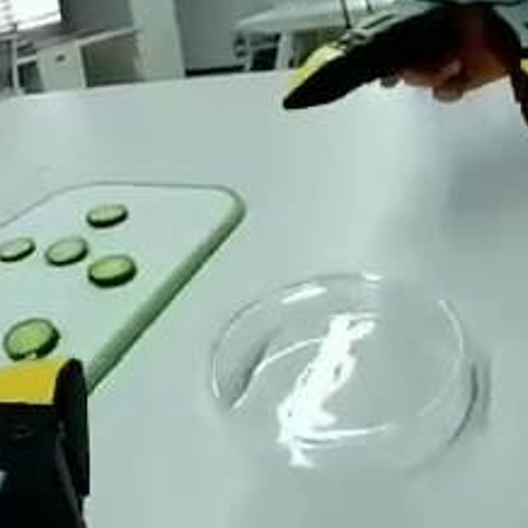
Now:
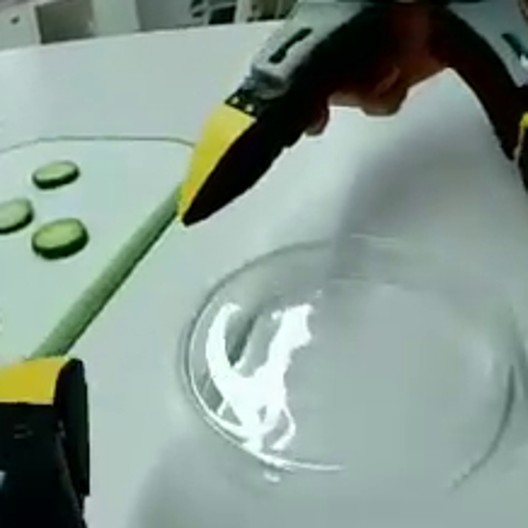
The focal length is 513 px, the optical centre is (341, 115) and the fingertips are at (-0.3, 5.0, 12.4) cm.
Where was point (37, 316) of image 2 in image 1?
[92, 333]
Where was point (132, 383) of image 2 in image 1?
[170, 387]
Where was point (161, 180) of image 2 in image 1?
[203, 222]
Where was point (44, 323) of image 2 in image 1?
[98, 339]
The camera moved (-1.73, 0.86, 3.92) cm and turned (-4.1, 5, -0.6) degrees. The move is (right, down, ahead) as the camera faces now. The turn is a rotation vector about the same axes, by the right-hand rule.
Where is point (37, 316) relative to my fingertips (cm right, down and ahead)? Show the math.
In image 1: (92, 333)
Lens distortion: too large to triangulate
Depth by eye ≈ 17.1 cm
Right of the camera ≈ -12.4 cm
Down from the camera ≈ 8.2 cm
From the fingertips = (right, down, depth) - fingertips = (-12.4, 8.2, 17.1) - (-0.3, 5.0, 12.4) = (-12.1, 3.2, 4.7) cm
Between the fingers? no
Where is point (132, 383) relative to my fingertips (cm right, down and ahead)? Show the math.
In image 1: (170, 387)
Lens distortion: too large to triangulate
Depth by eye ≈ 14.7 cm
Right of the camera ≈ -7.2 cm
Down from the camera ≈ 9.2 cm
From the fingertips = (right, down, depth) - fingertips = (-7.2, 9.2, 14.7) - (-0.3, 5.0, 12.4) = (-6.9, 4.2, 2.3) cm
Between the fingers? no
